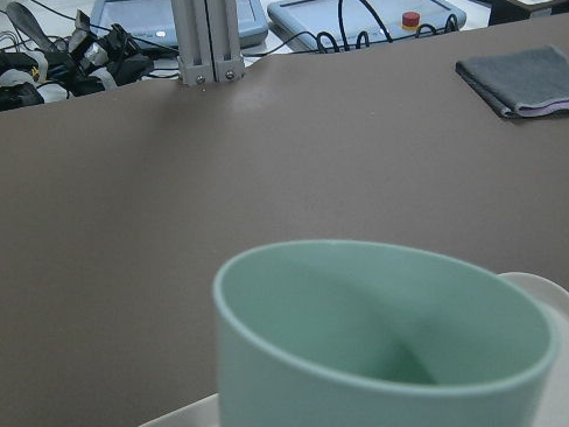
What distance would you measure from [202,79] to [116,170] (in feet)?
0.525

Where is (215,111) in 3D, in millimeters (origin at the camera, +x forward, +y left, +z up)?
(558, 71, 104)

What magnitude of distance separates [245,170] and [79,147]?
0.161 metres

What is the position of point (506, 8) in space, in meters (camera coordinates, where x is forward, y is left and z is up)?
(0.890, -0.370, 0.342)

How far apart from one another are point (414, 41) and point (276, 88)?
0.690 ft

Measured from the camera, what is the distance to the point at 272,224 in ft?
1.404

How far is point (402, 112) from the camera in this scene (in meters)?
0.551

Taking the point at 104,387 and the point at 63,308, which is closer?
the point at 104,387

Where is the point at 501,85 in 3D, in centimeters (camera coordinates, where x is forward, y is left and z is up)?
(56.5, -23.0, 13.5)

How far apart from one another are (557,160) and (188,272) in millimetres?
342

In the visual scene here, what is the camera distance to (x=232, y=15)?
0.561m

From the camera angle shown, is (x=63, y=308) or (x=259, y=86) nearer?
(x=63, y=308)

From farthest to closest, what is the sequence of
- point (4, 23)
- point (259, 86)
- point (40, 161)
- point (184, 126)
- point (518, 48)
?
point (4, 23)
point (518, 48)
point (259, 86)
point (184, 126)
point (40, 161)

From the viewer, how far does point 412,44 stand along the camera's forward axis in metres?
0.673

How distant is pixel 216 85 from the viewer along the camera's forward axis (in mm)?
592

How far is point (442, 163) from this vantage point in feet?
1.585

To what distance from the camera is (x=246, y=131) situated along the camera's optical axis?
53.1cm

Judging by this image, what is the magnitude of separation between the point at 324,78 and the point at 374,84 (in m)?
0.057

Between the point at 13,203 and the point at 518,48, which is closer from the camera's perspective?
the point at 13,203

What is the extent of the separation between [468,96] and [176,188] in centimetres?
32.6

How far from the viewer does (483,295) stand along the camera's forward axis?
0.146 meters

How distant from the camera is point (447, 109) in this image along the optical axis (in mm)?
555

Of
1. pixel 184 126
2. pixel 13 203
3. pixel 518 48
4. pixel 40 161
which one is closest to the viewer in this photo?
pixel 13 203
